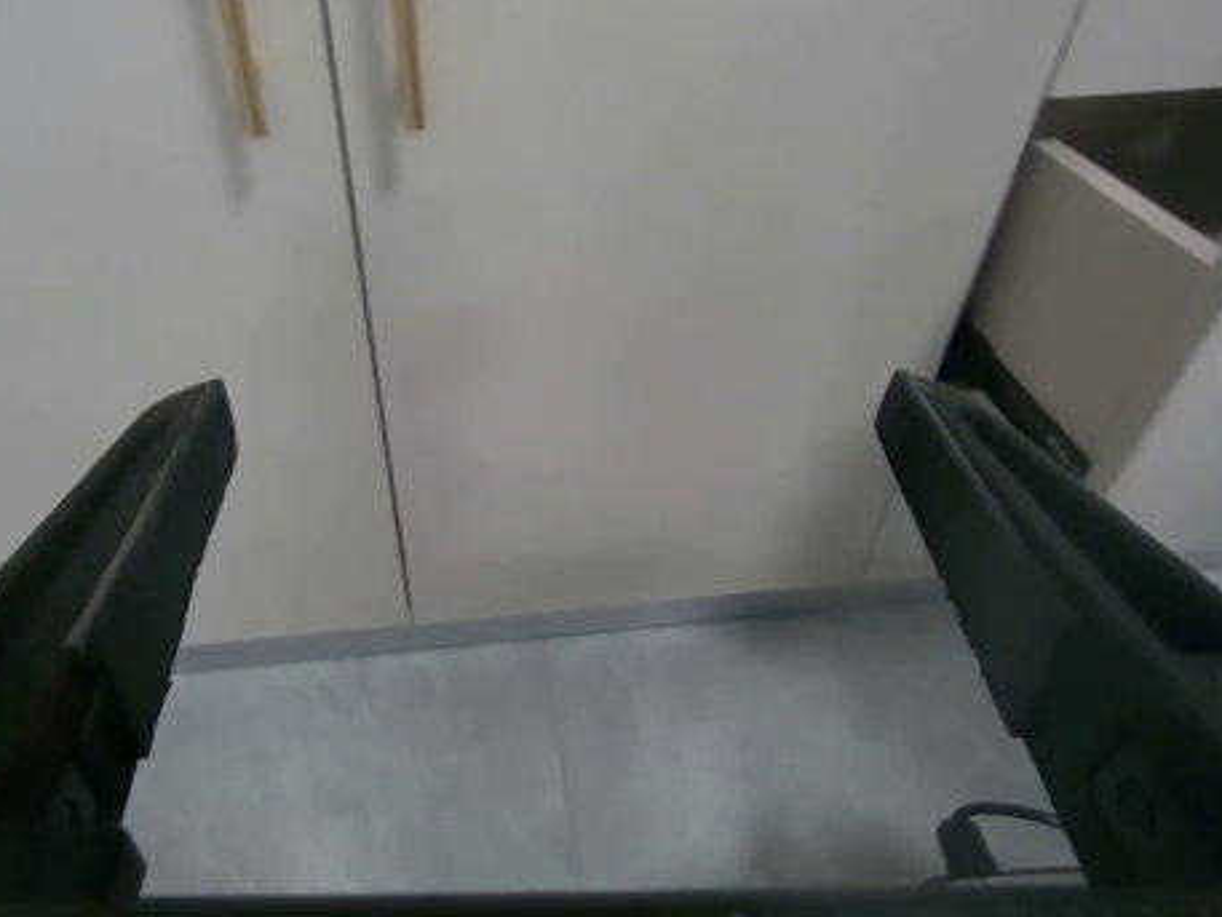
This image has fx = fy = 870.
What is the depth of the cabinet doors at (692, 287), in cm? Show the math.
Real span ≈ 39.5 cm
Endpoints: (373, 287), (966, 287)
Span in the image = 966 - 373 = 593 px
Depth = focal length * real span / span in the image = 870 * 39.5 / 593 = 58.0 cm
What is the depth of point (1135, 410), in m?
0.49
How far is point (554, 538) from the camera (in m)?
0.70
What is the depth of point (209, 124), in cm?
44.4
